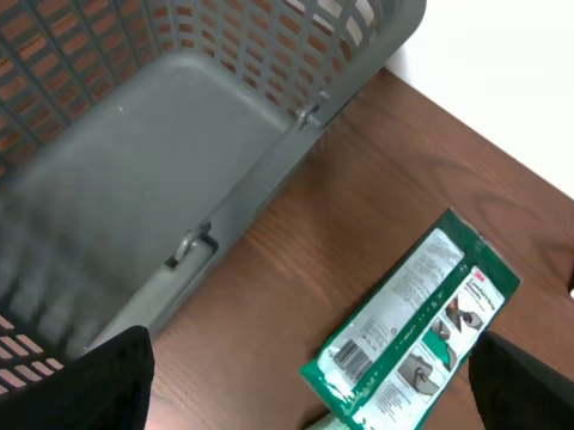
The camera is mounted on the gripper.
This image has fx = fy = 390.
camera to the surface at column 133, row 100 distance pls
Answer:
19.9 inches
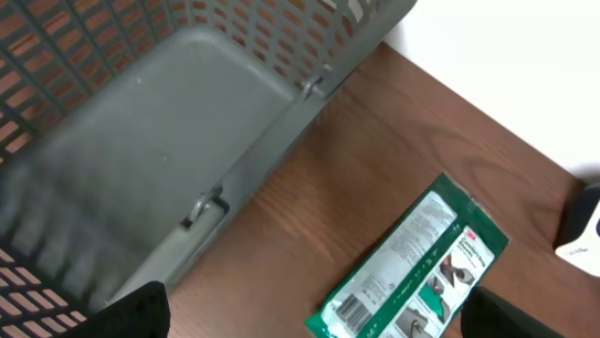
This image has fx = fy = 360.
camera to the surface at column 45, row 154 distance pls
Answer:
17.8 inches
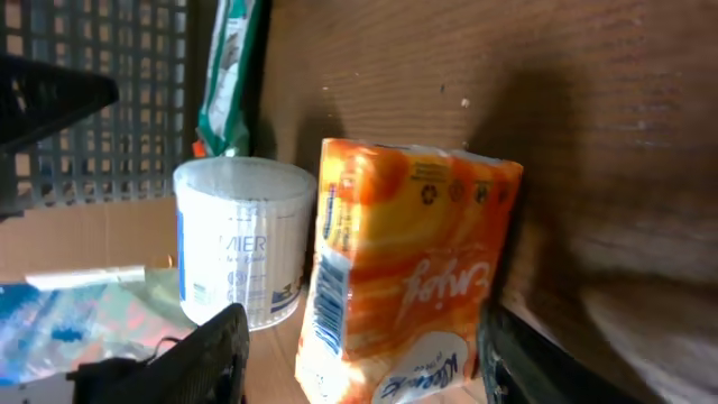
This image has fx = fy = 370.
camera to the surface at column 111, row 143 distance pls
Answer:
20.1 inches
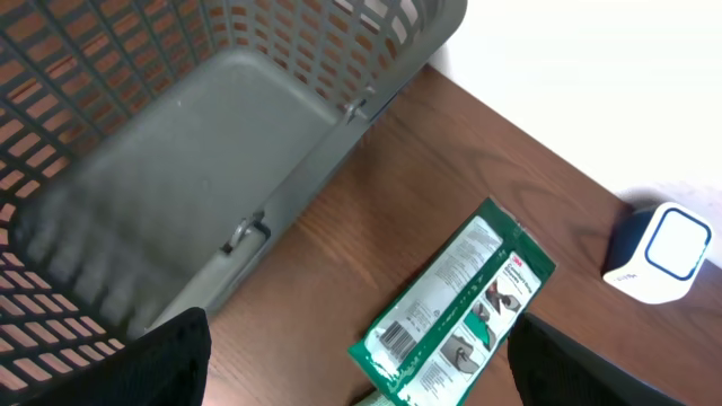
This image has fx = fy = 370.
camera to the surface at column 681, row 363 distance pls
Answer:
20.2 inches
